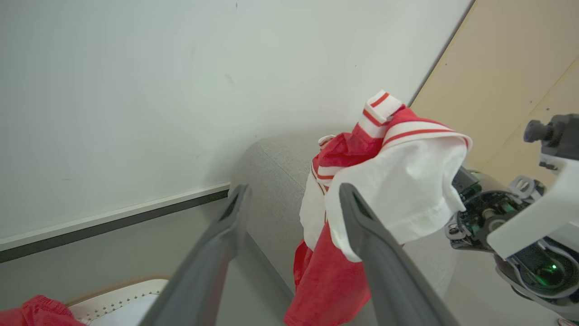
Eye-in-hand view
Prompt: Tell me: the beige panel near column 511, row 68 or point column 96, row 75, which is nearer the camera?
A) the beige panel near column 511, row 68 B) point column 96, row 75
Response: B)

Prompt: Tell me: the striped garment near column 398, row 181 or point column 81, row 82, which is nearer the camera?
A) point column 81, row 82 B) the striped garment near column 398, row 181
Response: B)

Prompt: Tell me: point column 201, row 205 or point column 202, row 158, which is nearer the camera?
A) point column 202, row 158 B) point column 201, row 205
Response: A)

Prompt: Tell me: point column 98, row 268 or point column 415, row 100, which is nearer the camera?
A) point column 98, row 268 B) point column 415, row 100
Response: A)

Prompt: Is point column 451, row 95 nearer than 200 cm to the camera or not?
A) No B) Yes
Response: B)

Prompt: What is the distance between the beige panel near column 511, row 68 and point column 81, row 82, measured point to point?
A) 137.9 cm B) 73.3 cm C) 487.7 cm D) 259.3 cm
Response: A)

